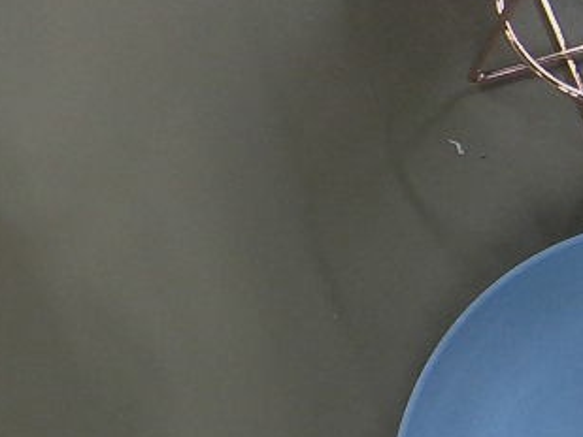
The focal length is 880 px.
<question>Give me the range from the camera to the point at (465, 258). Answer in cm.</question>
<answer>The depth is 36.5 centimetres.</answer>
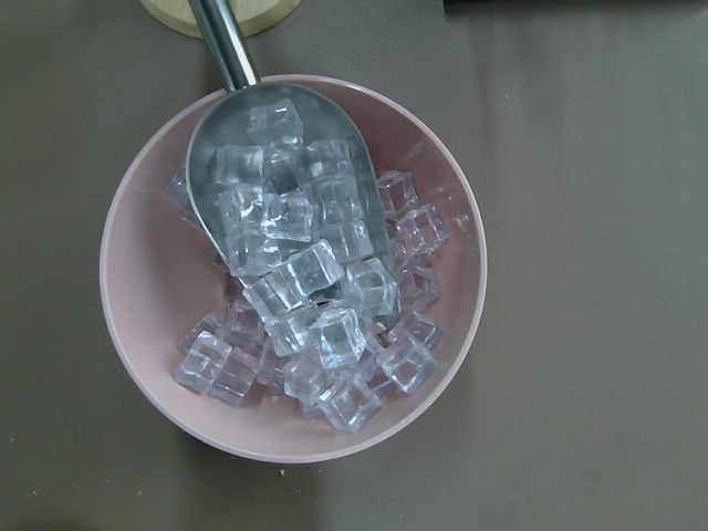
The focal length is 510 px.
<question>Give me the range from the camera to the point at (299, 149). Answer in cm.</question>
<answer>The depth is 28.1 centimetres.</answer>
